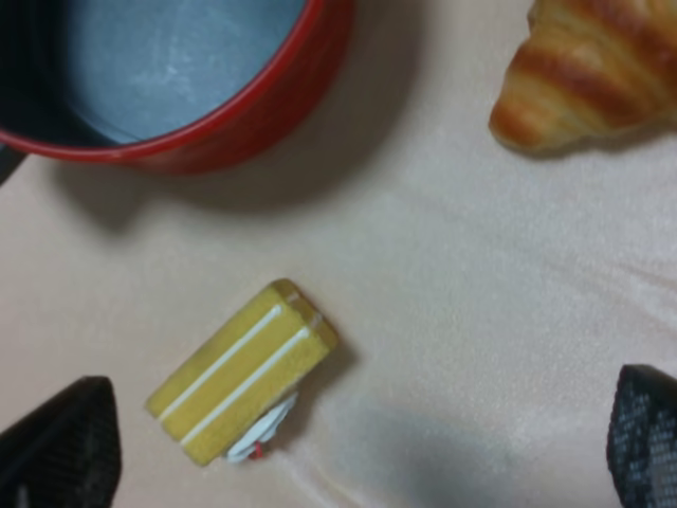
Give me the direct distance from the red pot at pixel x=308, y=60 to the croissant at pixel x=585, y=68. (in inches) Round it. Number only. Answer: 3
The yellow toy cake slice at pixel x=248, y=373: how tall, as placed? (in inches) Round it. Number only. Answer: 1
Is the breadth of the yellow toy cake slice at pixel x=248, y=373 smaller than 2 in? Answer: Yes
